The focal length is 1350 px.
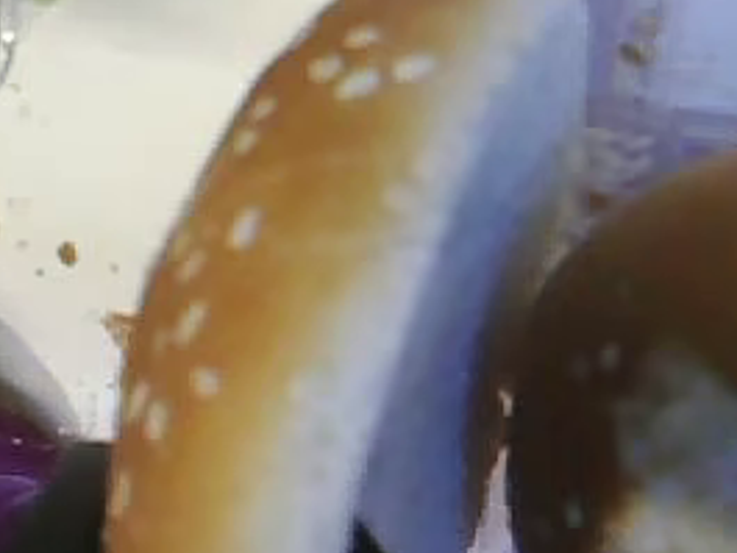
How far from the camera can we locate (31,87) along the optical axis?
206 mm

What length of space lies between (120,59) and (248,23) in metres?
0.02

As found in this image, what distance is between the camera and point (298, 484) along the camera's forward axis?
0.240ft

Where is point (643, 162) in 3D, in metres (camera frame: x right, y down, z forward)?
(0.036, -0.015, 0.185)

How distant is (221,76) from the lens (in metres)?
0.20

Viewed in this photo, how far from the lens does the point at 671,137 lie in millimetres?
182

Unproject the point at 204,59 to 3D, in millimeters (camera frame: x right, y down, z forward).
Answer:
(-24, -32, 195)

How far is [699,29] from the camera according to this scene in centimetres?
17.6

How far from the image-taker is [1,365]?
0.758ft

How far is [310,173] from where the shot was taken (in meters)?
0.07

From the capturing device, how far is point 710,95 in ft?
0.59

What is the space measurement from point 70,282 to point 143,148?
0.095ft

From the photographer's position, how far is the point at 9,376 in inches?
9.10

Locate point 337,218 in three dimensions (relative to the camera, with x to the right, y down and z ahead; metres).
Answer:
(-0.002, -0.003, 0.072)
